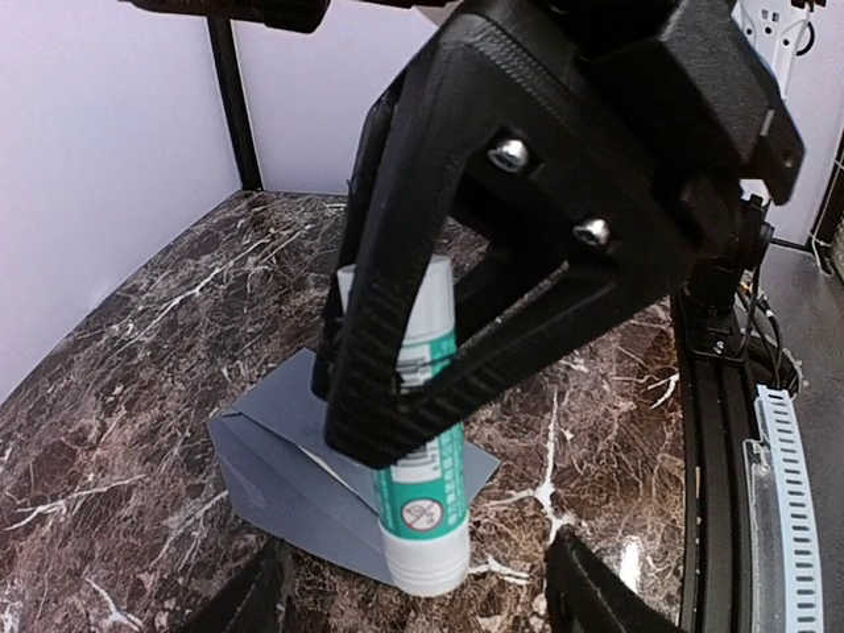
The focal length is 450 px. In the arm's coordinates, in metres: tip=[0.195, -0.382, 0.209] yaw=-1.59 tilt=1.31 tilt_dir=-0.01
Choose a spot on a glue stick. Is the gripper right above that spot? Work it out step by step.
Glue stick: at (423, 513)
Going straight down, the gripper lands at: (424, 579)
Gap right in the image ~ 0.001 m
Gap up in the image ~ 0.011 m
Image right, in the arm's axes = (cos(yaw), sin(yaw)) = (cos(-1.59), sin(-1.59)) = (-0.019, -1.000)
Image up, in the arm's axes = (-sin(yaw), cos(yaw)) = (1.000, -0.019)
Move = gap right * image right + gap up * image up = 0.001 * (-0.019, -1.000) + 0.011 * (1.000, -0.019) = (0.011, -0.001) m
Target = tip + move = (0.195, -0.382) + (0.011, -0.001) = (0.206, -0.383) m
Distance to move = sqrt(0.011**2 + (-0.001)**2) = 0.011 m
Lined up (within 0.02 m)? 0.011 < 0.02, so yes
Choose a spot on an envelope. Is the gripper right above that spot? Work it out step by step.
Envelope: at (294, 488)
Going straight down, the gripper lands at: (424, 579)
Gap right in the image ~ -0.102 m
Gap up in the image ~ 0.130 m
Image right, in the arm's axes = (cos(yaw), sin(yaw)) = (cos(-1.59), sin(-1.59)) = (-0.019, -1.000)
Image up, in the arm's axes = (-sin(yaw), cos(yaw)) = (1.000, -0.019)
Move = gap right * image right + gap up * image up = -0.102 * (-0.019, -1.000) + 0.130 * (1.000, -0.019) = (0.132, 0.100) m
Target = tip + move = (0.195, -0.382) + (0.132, 0.100) = (0.327, -0.282) m
Distance to move = sqrt(0.132**2 + 0.100**2) = 0.166 m
Lined up (within 0.02 m)? 0.166 >= 0.02, so no
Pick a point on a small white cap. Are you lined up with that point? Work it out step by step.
Small white cap: at (431, 315)
Going straight down, the gripper lands at: (424, 579)
Gap right in the image ~ 0.004 m
Gap up in the image ~ 0.031 m
Image right, in the arm's axes = (cos(yaw), sin(yaw)) = (cos(-1.59), sin(-1.59)) = (-0.019, -1.000)
Image up, in the arm's axes = (-sin(yaw), cos(yaw)) = (1.000, -0.019)
Move = gap right * image right + gap up * image up = 0.004 * (-0.019, -1.000) + 0.031 * (1.000, -0.019) = (0.031, -0.005) m
Target = tip + move = (0.195, -0.382) + (0.031, -0.005) = (0.226, -0.387) m
Distance to move = sqrt(0.031**2 + (-0.005)**2) = 0.031 m
Lined up (within 0.02 m)? 0.031 >= 0.02, so no
